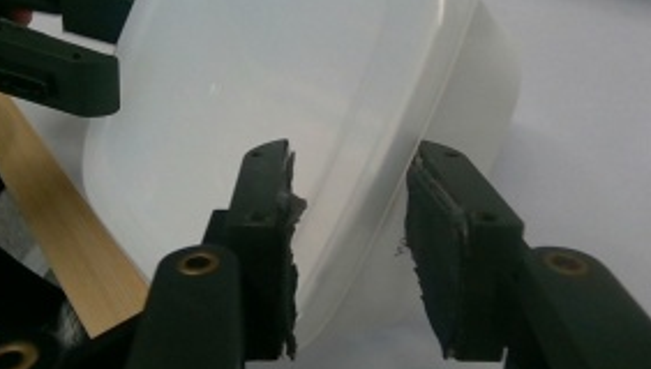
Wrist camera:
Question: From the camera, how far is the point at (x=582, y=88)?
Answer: The camera is 17.2 centimeters from the point at (x=582, y=88).

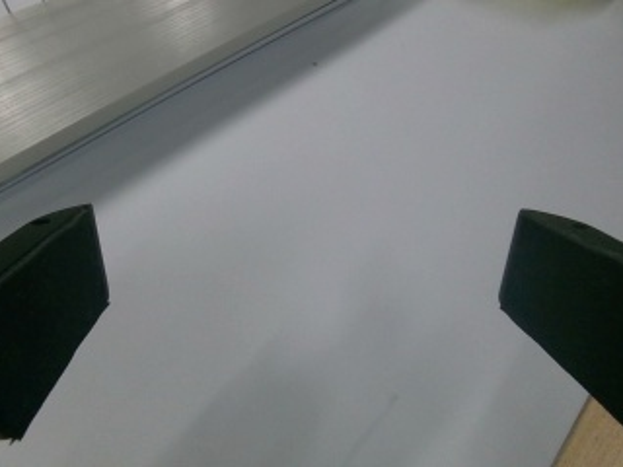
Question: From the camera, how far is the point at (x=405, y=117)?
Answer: The camera is 23.7 centimeters from the point at (x=405, y=117).

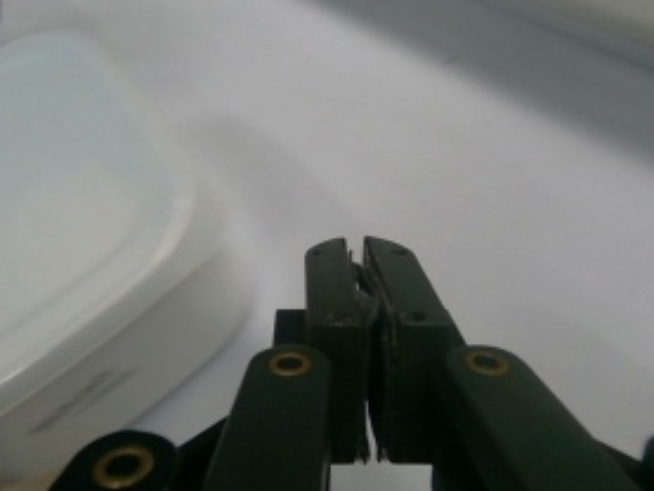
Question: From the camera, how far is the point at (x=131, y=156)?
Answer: The camera is 13.9 centimeters from the point at (x=131, y=156).

